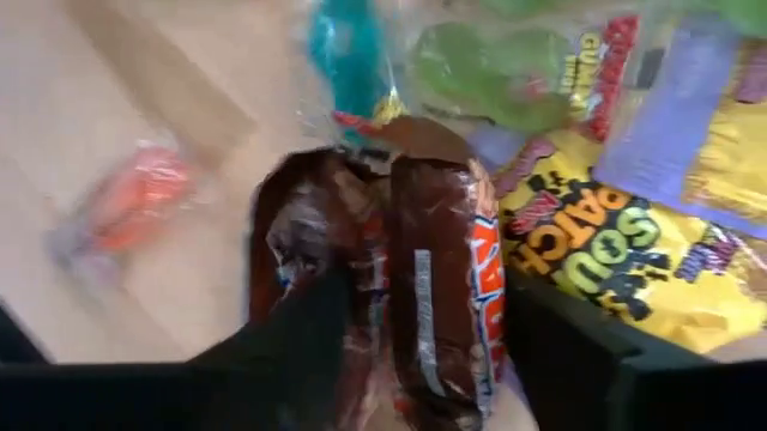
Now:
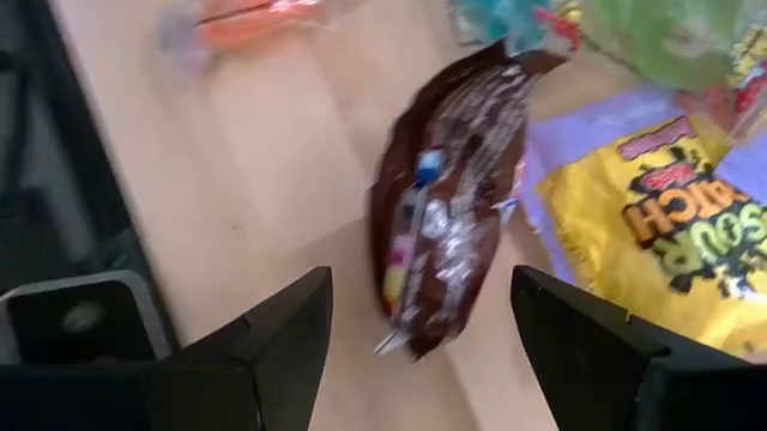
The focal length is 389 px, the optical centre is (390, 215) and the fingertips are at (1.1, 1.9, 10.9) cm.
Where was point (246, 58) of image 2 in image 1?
[149, 249]
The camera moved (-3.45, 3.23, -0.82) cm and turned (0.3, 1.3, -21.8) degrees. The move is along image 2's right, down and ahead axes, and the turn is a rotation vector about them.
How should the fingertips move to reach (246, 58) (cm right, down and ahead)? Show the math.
Same point in image 1: (149, 249)
Lens distortion: small
Without the rotation = (149, 249) rotated by (-0.3, -1.3, 21.8) degrees = (141, 157)
Parallax in x = 141 - 246 = -105 px
Pixels from centre = 141 - 390 = -249 px
Depth = (focal length * move right - pixels from centre * move ahead) / parallax = (389 * (-3.45) - (-249) * (-0.82)) / (-105) = (-1342.05 - 204.18) / (-105) = -1546.23 / (-105) = 14.7 cm
Right of the camera = (x - centre x) * depth / focal length = (246 - 390) * 14.7 / 389 = -5.4 cm
Down from the camera = (y - centre y) * depth / focal length = (58 - 215) * 14.7 / 389 = -5.9 cm
Offset = (right, down, depth) - fingertips = (-5.4, -5.9, 14.7) - (1.1, 1.9, 10.9) = (-6.5, -7.8, 3.8) cm
Between the fingers? no
